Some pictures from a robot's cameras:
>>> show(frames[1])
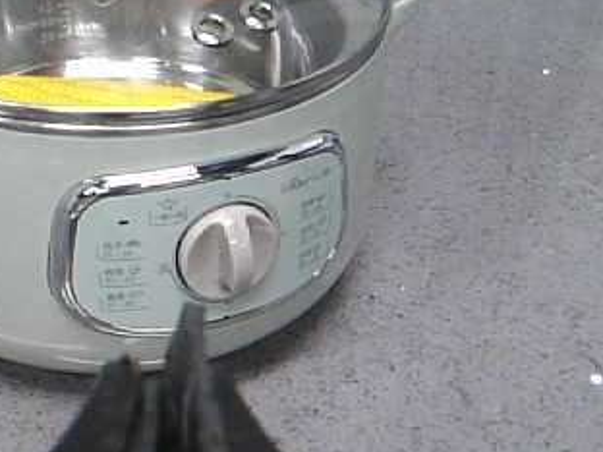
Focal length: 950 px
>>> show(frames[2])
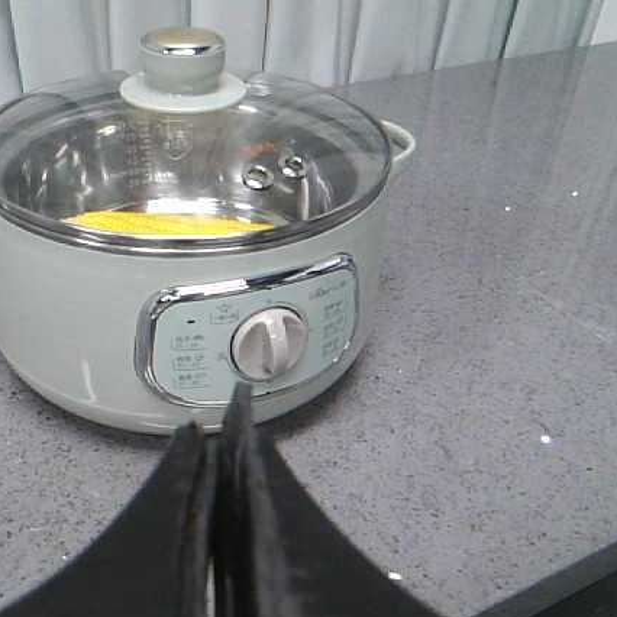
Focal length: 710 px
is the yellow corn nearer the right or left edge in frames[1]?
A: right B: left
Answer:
B
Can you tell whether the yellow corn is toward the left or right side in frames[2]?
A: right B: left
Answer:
B
